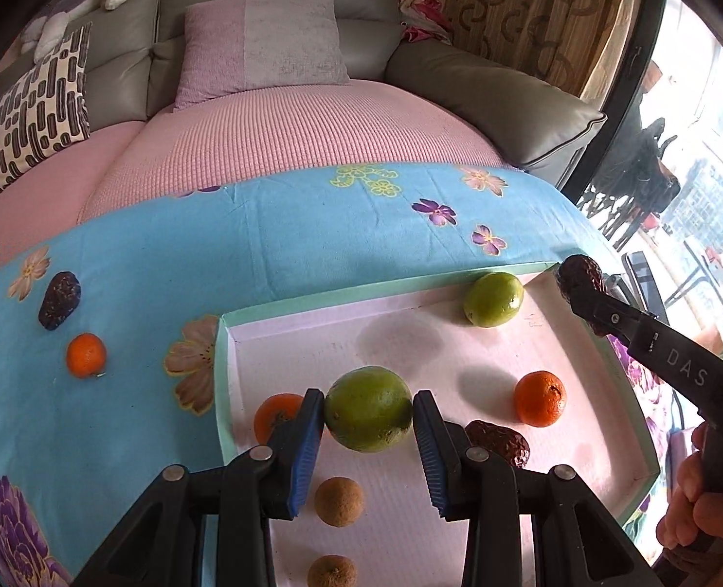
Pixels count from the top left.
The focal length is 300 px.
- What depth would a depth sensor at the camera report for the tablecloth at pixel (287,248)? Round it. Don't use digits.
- twenty-four centimetres
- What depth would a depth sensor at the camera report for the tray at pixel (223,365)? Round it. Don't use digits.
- fifteen centimetres
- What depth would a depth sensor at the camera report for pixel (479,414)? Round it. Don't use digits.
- seventeen centimetres
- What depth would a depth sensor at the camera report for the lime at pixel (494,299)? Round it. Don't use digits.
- twenty centimetres
